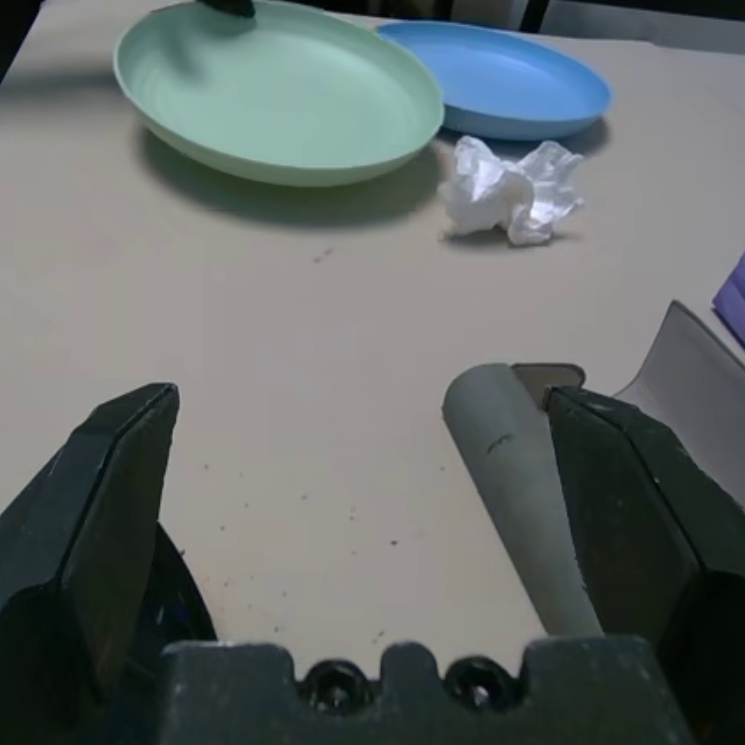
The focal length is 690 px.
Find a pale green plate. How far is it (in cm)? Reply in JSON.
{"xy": [293, 95], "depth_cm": 43.3}
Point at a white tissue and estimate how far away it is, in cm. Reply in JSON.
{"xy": [525, 196], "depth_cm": 34.4}
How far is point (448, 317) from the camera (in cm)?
30.1
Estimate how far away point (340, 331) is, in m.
0.284
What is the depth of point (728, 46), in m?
1.593
